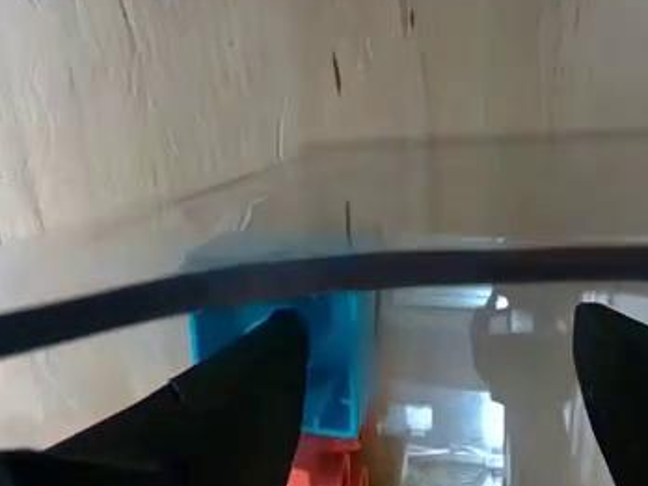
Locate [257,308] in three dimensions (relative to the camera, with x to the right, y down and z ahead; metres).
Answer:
(-0.013, 0.013, 0.122)

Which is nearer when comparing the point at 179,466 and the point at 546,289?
the point at 179,466

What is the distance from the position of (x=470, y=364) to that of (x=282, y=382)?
0.058 meters

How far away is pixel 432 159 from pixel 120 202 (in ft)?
0.229

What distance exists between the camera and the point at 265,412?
8.0cm

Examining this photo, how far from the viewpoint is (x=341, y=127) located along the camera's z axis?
121 millimetres

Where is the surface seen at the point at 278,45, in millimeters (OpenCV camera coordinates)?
(-9, -39, 119)

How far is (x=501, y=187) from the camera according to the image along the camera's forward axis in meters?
0.117

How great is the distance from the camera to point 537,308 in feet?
0.404

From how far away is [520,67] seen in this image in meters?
0.109

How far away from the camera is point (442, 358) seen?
132mm

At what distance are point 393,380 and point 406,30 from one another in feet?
0.248

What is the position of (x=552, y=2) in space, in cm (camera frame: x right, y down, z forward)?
(4.1, -4.4, 10.4)

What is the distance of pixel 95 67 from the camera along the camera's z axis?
5.14 inches

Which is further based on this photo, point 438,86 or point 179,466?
point 438,86

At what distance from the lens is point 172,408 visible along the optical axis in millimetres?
69

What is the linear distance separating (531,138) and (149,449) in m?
0.087

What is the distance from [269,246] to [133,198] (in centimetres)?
3.2

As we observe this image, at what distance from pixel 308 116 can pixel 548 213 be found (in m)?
0.052

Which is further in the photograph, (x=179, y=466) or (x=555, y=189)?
(x=555, y=189)

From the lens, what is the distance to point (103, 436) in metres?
0.064
